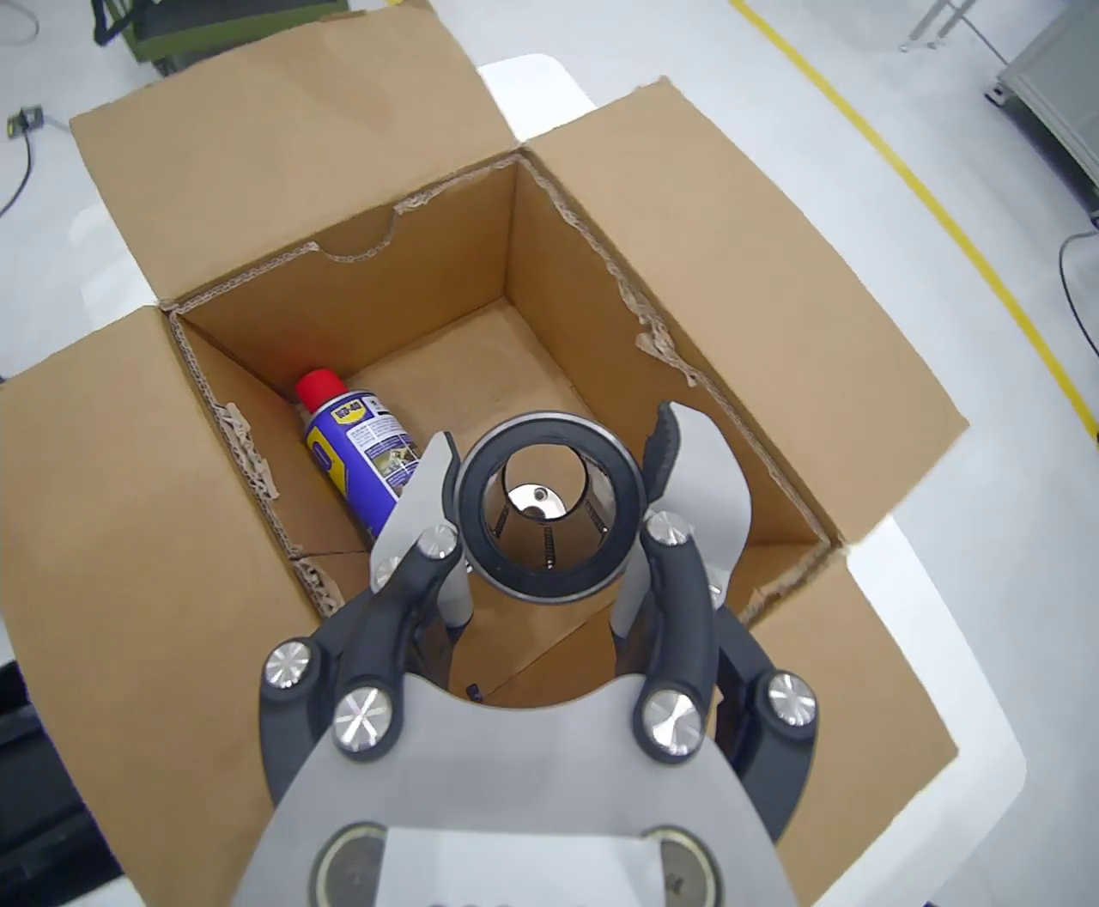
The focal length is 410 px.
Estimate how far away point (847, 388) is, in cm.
23.1
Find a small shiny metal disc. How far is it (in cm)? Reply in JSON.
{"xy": [530, 498], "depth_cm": 33.8}
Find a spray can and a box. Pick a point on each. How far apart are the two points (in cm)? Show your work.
Spray can: pixel (361, 455), depth ≈ 28.4 cm
Box: pixel (428, 275), depth ≈ 30.8 cm
Gap in the image plane ≈ 14.1 cm
Depth gap = 30.8 - 28.4 = 2.4 cm
Straight-line distance = √(gap in the image plane² + depth gap²) = √(14.1² + 2.4²) = 14.3 cm
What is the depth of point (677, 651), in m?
0.066
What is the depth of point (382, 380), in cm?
36.5
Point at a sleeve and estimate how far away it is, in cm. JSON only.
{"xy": [549, 588], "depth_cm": 9.8}
